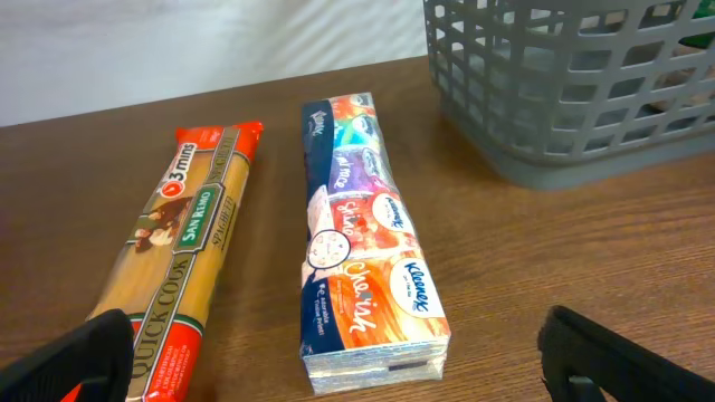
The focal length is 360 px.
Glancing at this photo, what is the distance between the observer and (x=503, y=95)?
274 millimetres

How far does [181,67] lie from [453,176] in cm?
42.6

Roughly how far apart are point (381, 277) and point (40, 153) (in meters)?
0.509

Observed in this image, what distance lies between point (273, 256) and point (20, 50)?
485 millimetres

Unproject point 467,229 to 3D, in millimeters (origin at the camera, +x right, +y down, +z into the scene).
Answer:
(88, 22, 292)

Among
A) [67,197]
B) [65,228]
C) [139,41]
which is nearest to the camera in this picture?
[65,228]

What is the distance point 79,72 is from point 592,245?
2.126 ft

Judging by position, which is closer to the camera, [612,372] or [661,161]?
[612,372]

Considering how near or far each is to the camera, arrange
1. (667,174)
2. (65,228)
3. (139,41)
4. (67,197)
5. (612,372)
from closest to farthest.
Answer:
(612,372) < (667,174) < (65,228) < (67,197) < (139,41)

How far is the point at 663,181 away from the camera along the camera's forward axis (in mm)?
310

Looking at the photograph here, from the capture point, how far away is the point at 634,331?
0.715 ft

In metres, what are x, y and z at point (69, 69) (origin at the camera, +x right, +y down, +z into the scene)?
(-0.401, -0.184, 0.498)

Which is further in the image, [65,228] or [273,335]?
[65,228]

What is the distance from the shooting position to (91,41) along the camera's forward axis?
0.482 m

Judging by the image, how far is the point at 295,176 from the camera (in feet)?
1.212

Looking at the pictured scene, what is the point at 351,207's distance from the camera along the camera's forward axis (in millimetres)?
238

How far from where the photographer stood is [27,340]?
256 millimetres

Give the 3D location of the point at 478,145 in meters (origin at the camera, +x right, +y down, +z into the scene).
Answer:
(0.120, -0.056, 0.360)

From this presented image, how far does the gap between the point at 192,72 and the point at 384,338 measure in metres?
0.507

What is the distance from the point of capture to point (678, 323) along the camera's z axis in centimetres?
21.9

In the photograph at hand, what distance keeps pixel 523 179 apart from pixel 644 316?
135 mm

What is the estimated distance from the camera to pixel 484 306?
0.788 feet

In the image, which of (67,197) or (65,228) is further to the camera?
(67,197)
